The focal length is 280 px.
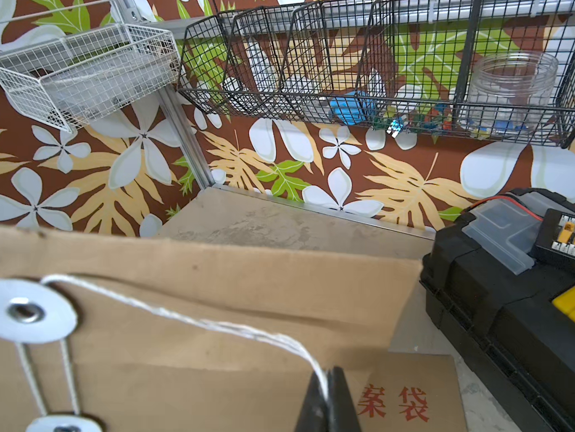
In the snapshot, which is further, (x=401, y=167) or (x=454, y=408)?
(x=401, y=167)

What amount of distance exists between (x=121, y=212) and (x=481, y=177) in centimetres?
83.6

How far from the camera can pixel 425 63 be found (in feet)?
1.386

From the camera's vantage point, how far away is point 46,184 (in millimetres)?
656

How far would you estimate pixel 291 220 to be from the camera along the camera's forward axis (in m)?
0.715

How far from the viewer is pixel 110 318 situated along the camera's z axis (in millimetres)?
90

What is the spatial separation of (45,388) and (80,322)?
4.0cm

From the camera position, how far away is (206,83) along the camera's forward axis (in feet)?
2.349

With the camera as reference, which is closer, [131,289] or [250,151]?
[131,289]

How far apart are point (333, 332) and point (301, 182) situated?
2.220 feet

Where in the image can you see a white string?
(185,320)

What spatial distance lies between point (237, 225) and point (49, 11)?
52.0cm

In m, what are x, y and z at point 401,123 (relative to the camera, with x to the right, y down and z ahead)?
(0.152, -0.114, 0.360)

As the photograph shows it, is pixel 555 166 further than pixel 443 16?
Yes

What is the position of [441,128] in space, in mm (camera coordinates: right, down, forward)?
(197, -104, 339)

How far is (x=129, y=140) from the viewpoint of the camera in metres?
0.774

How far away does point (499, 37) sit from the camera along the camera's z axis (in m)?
0.350

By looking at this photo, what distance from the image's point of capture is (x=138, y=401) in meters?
0.113
